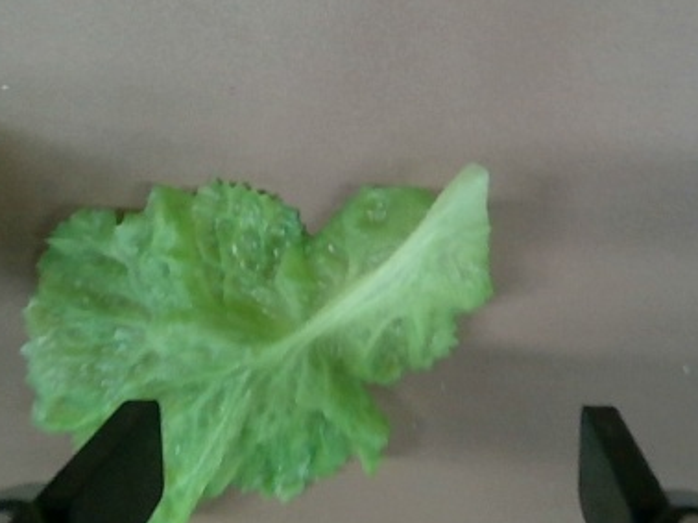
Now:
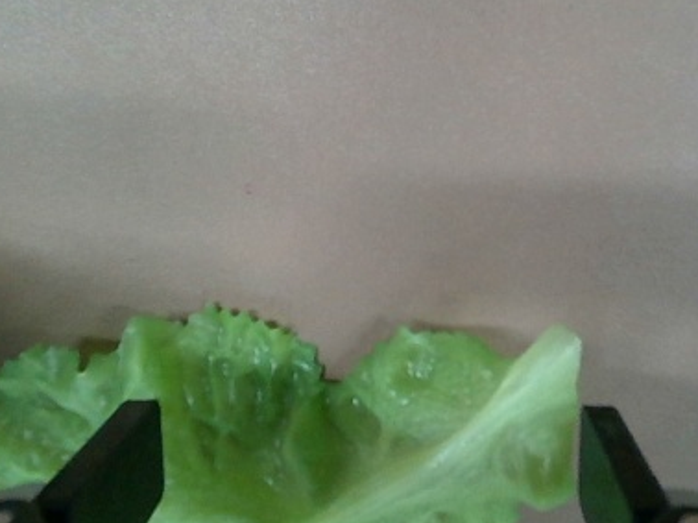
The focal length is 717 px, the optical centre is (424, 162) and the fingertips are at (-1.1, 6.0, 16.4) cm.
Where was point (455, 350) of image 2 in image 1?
[403, 198]
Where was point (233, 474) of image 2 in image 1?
[237, 305]
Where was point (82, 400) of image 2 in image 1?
[120, 247]
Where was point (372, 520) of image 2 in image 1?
[343, 324]
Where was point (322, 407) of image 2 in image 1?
[304, 253]
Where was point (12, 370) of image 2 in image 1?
[64, 230]
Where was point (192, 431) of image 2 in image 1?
[205, 273]
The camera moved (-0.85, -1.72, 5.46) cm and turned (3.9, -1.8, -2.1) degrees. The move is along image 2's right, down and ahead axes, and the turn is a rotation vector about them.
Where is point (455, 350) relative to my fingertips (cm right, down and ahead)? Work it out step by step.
In image 1: (403, 198)
Lens distortion: small
With the camera's turn undone = (403, 198) rotated by (-3.9, 1.8, 2.1) degrees = (423, 247)
Disparity in y = 247 - 350 = -103 px
Pixels from centre = 247 - 162 = 85 px
Depth = (focal length * move down - pixels from centre * move ahead) / disparity = (717 * (-1.72) - 85 * 5.46) / (-103) = (-1233.24 - 464.1) / (-103) = -1697.34 / (-103) = 16.5 cm
Right of the camera = (x - centre x) * depth / focal length = (455 - 424) * 16.5 / 717 = 0.7 cm
Down from the camera = (y - centre y) * depth / focal length = (350 - 162) * 16.5 / 717 = 4.3 cm
Offset = (right, down, depth) - fingertips = (0.7, 4.3, 16.5) - (-1.1, 6.0, 16.4) = (1.8, -1.7, 0.1) cm
Between the fingers? maybe
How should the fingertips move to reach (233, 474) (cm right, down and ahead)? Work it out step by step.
In image 1: (237, 305)
Lens distortion: small
With the camera's turn undone = (237, 305) rotated by (-3.9, 1.8, 2.1) degrees = (252, 349)
Disparity in y = 349 - 474 = -125 px
Pixels from centre = 349 - 162 = 187 px
Depth = (focal length * move down - pixels from centre * move ahead) / disparity = (717 * (-1.72) - 187 * 5.46) / (-125) = (-1233.24 - 1021.02) / (-125) = -2254.26 / (-125) = 18.0 cm
Right of the camera = (x - centre x) * depth / focal length = (233 - 424) * 18.0 / 717 = -4.8 cm
Down from the camera = (y - centre y) * depth / focal length = (474 - 162) * 18.0 / 717 = 7.8 cm
Offset = (right, down, depth) - fingertips = (-4.8, 7.8, 18.0) - (-1.1, 6.0, 16.4) = (-3.7, 1.8, 1.6) cm
Between the fingers? no
